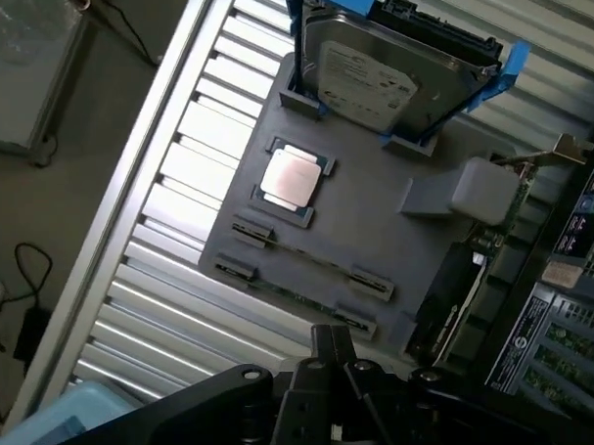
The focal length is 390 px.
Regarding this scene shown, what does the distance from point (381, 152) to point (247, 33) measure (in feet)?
0.516

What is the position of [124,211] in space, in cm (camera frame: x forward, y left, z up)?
(34.6, 15.5, 1.0)

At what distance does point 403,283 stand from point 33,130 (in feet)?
3.819

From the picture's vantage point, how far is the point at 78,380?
35.5cm

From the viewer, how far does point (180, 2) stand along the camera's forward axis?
1.164 m

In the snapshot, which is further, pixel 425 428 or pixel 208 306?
pixel 208 306

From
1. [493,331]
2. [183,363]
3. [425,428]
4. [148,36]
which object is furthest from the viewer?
[148,36]

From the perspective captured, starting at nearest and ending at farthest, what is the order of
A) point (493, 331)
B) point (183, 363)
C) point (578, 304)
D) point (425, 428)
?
point (425, 428)
point (578, 304)
point (493, 331)
point (183, 363)

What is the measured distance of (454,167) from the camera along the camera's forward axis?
12.96 inches

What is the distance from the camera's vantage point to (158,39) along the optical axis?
117.0 cm

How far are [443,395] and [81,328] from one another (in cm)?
34.9

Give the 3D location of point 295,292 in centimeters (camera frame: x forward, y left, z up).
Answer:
(33.5, 0.2, -6.1)

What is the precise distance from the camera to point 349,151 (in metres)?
0.330

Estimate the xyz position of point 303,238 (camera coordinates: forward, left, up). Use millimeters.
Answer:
(333, -6, -14)

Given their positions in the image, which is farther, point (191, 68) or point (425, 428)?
point (191, 68)

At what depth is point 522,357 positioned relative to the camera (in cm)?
31.8

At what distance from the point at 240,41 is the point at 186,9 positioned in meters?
0.055

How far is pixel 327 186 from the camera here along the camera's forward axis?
33.1cm

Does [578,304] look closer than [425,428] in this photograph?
No

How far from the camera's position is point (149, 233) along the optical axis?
34.5cm

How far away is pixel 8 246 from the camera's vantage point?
121.5 centimetres

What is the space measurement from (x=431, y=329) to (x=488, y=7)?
280 mm

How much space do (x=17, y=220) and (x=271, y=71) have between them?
1.235 metres
